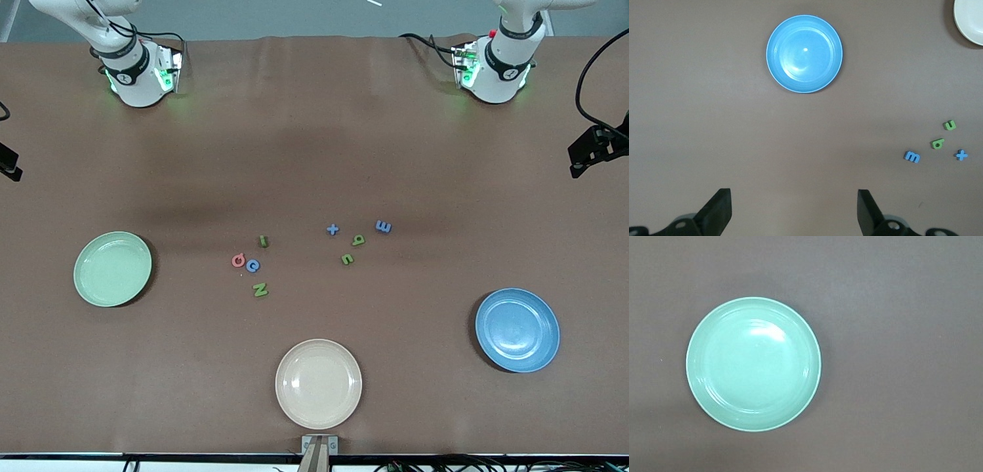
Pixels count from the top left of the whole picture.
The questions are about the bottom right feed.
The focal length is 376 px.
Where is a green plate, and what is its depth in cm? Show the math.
Position in the image: (754, 363)
Opposite edges: (685, 364), (821, 364)
Size in the image = 821 - 685 = 136 px
Real size ≈ 20.1 cm
Distance from the camera = focal length * real size / size in the image = 376 * 20.1 / 136 = 55.6 cm
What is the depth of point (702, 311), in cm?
56.5
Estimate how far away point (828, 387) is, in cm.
57.6
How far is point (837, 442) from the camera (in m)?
0.586
